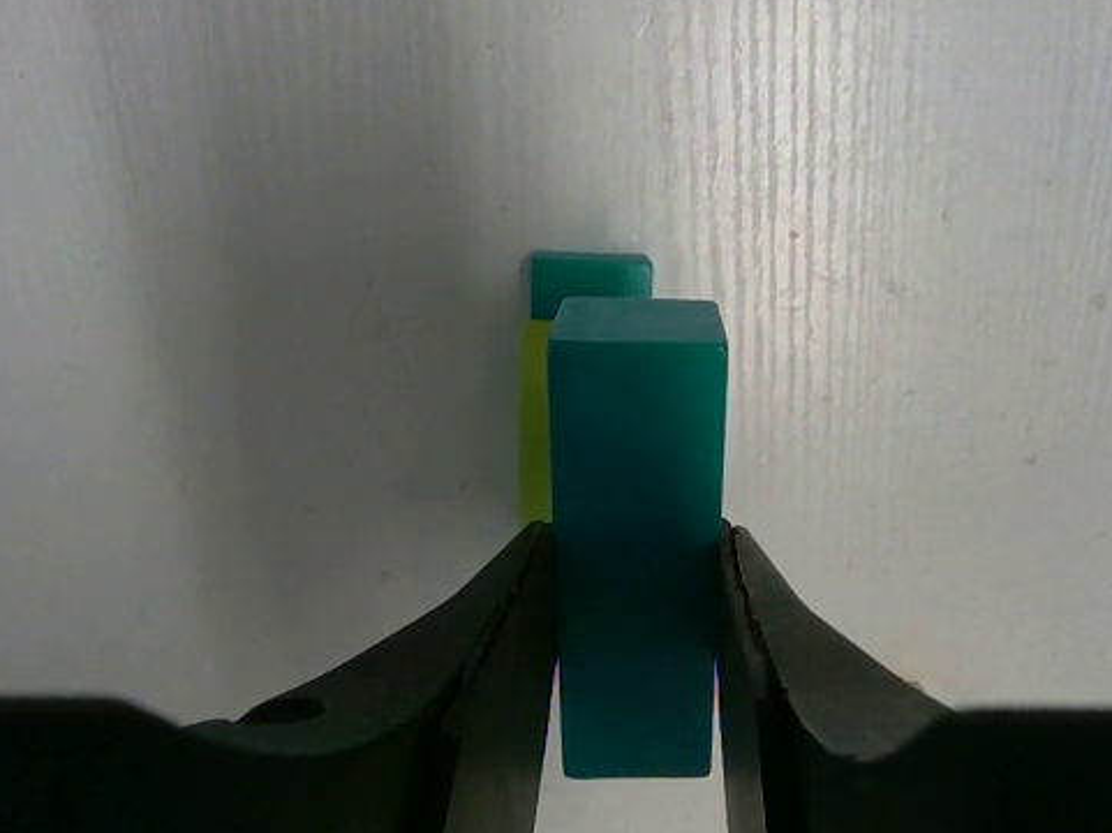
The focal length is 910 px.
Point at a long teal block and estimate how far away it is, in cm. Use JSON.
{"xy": [639, 366], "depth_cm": 12.5}
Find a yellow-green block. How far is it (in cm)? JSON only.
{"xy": [530, 394], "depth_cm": 18.3}
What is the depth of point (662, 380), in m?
0.13
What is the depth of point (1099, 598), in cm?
23.8
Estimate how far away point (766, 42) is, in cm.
18.6
